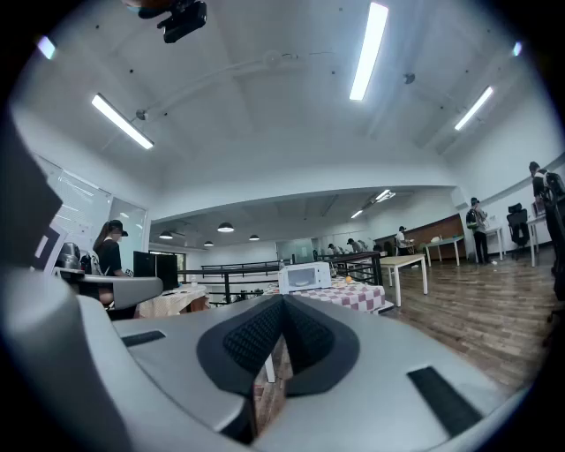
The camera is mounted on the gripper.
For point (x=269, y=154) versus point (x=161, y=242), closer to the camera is point (x=269, y=154).
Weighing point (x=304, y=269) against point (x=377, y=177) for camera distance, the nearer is point (x=304, y=269).
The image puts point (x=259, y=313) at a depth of 8 cm.
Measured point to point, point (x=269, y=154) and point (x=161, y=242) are 568 cm apart.
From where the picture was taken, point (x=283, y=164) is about 235 cm away.
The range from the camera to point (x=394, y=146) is 227 cm.
